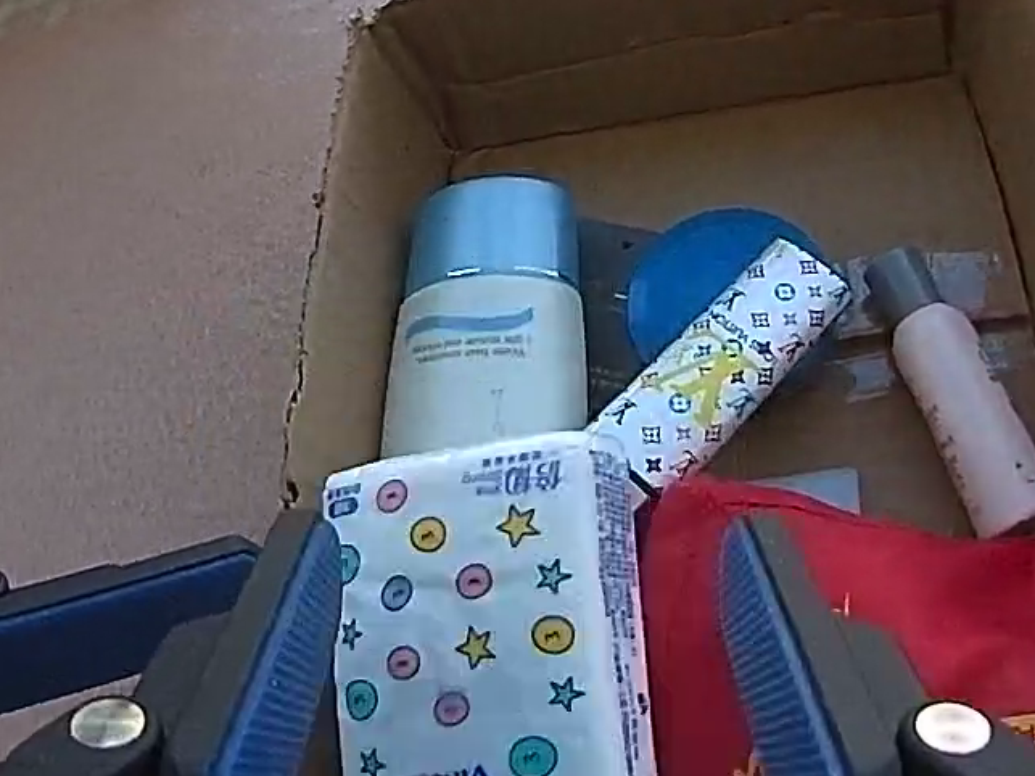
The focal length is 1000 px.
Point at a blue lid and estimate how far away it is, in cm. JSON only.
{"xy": [507, 219], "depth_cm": 23.7}
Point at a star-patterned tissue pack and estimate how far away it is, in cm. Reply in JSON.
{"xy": [490, 656], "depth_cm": 15.7}
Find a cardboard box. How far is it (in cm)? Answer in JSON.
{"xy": [865, 66], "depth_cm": 26.0}
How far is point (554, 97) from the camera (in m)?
0.278
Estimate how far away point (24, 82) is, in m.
0.415
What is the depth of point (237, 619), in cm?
9.4
